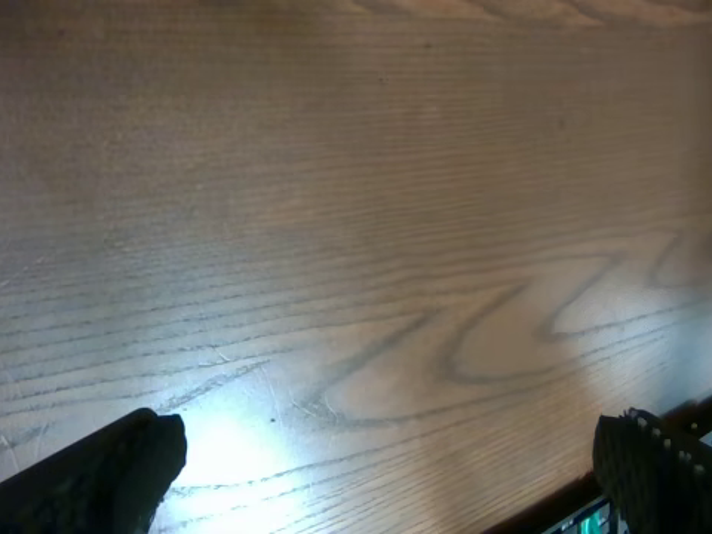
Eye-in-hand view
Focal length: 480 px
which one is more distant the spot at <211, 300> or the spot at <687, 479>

the spot at <211, 300>

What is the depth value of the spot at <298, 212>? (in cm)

26.6 centimetres

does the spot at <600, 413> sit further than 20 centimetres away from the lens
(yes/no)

yes

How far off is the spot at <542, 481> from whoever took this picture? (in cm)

39.7 centimetres

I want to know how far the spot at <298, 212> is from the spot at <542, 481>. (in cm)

31.3 centimetres

